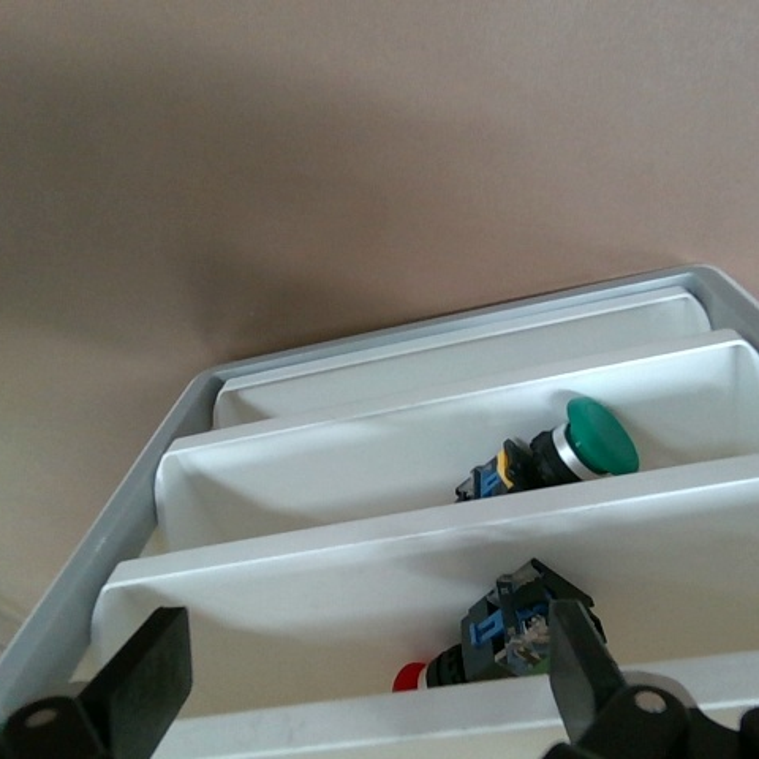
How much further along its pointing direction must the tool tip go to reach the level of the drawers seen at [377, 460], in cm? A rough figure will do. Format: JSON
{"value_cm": 12}

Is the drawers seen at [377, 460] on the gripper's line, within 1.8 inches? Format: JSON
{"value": true}

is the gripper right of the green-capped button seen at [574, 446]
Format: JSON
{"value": false}

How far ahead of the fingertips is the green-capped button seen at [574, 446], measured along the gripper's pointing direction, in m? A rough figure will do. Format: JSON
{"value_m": 0.08}

